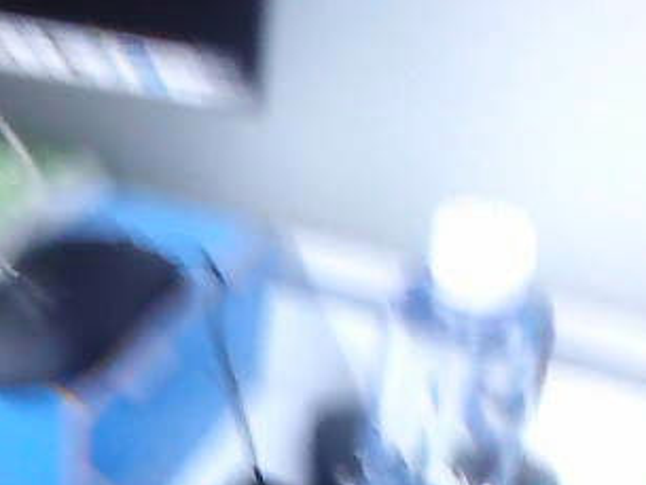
Of pixel column 490, row 278 and pixel column 278, row 217, the more distant from the viewpoint is pixel column 278, row 217.
Weighing pixel column 344, row 96 against pixel column 98, row 418 for camera distance, the nearer is pixel column 98, row 418.
The photo places pixel column 9, row 94 at a depth of sixty-one centimetres.
Pixel column 568, row 325 sits fifty-three centimetres from the camera.
The z-distance from the camera to pixel column 558, row 66 is forty-nine centimetres.
